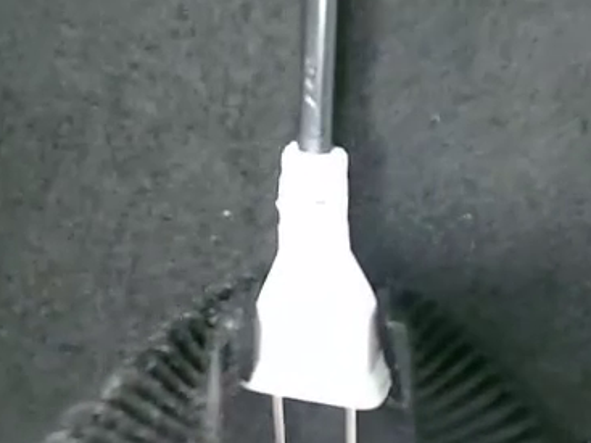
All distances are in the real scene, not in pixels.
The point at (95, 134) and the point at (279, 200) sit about 1.2 in from each other.
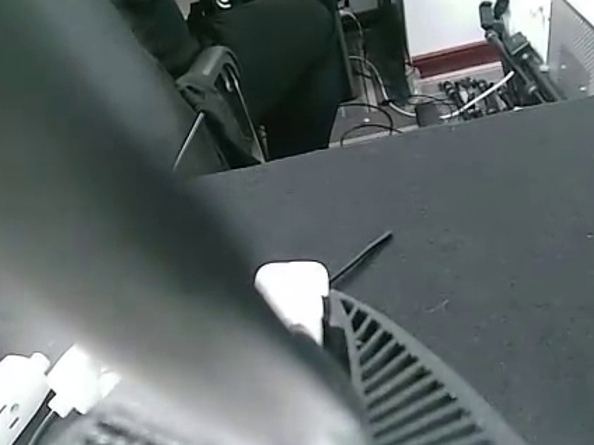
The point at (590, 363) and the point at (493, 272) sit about 2.4 in from each other.
